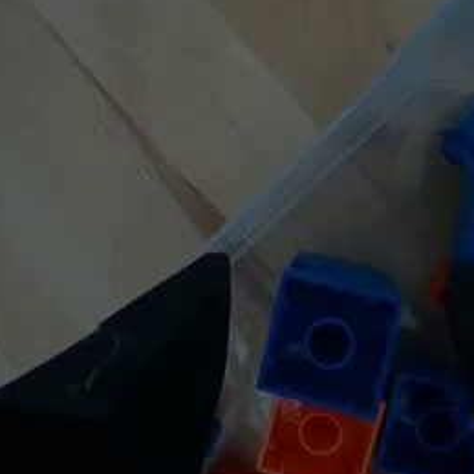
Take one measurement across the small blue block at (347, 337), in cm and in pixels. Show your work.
Real size ≈ 3.2 cm
Edge pixels: (271, 318), (391, 348)
Size in pixels = √((391 − 271)² + (348 − 318)²) = 124 px
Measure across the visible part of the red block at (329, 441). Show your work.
Real size ≈ 3.0 cm
Edge pixels: (272, 425), (371, 453)
Size in pixels = √((371 − 272)² + (453 − 425)²) = 103 px
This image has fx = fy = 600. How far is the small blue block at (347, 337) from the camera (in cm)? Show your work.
Distance = focal length × real size / size in pixels = 600 × 3.2 / 124 = 15.5 cm
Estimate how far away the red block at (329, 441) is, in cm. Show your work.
Distance = focal length × real size / size in pixels = 600 × 3.0 / 103 = 17.5 cm
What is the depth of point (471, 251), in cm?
15.3
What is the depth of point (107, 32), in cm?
20.3
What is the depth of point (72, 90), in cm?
20.6
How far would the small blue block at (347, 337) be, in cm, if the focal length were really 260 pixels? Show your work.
Distance = focal length × real size / size in pixels = 260 × 3.2 / 124 = 6.7 cm
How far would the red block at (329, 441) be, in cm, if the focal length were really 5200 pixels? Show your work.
Distance = focal length × real size / size in pixels = 5200 × 3.0 / 103 = 151.5 cm
